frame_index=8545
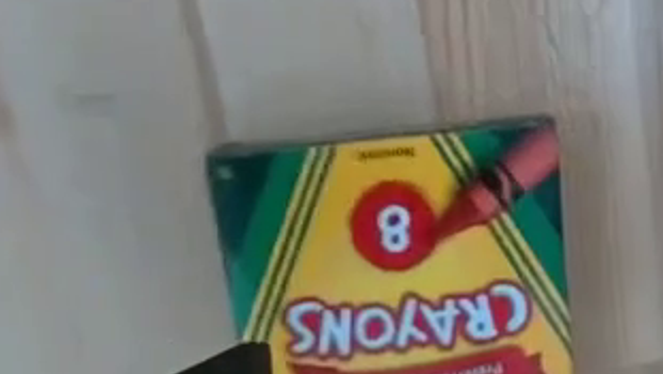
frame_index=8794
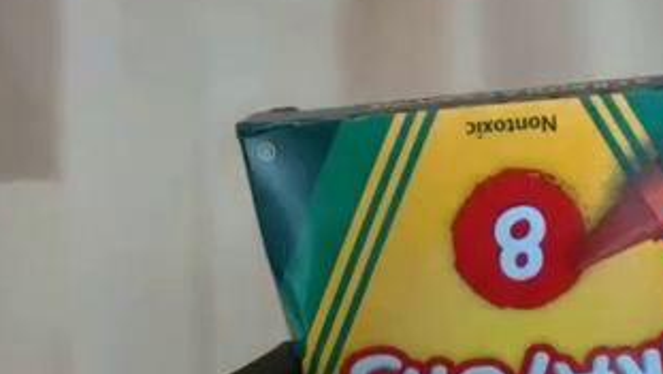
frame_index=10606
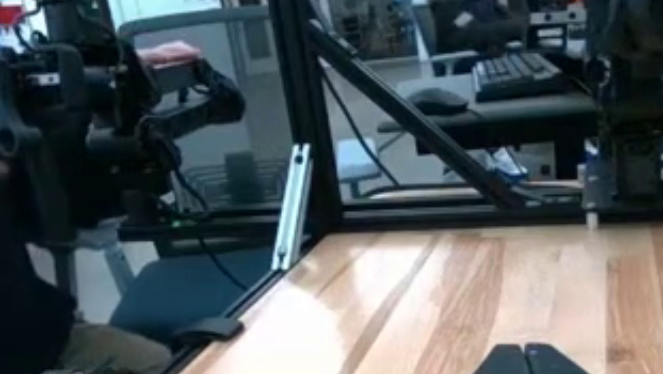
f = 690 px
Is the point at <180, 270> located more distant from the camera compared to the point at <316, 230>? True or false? true
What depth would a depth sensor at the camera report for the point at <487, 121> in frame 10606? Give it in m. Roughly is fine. 1.09
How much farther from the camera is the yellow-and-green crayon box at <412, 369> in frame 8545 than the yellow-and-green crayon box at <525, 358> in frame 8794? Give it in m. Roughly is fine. 0.06
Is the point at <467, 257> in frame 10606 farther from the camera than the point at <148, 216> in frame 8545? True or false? true
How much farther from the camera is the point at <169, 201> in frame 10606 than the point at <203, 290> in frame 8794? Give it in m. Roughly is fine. 0.71
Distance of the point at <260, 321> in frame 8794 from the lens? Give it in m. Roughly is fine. 0.22
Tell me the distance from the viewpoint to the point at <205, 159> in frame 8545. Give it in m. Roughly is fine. 0.15
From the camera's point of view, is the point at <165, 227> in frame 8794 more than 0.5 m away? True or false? false
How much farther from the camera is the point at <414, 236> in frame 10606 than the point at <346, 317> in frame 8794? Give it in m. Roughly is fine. 0.68
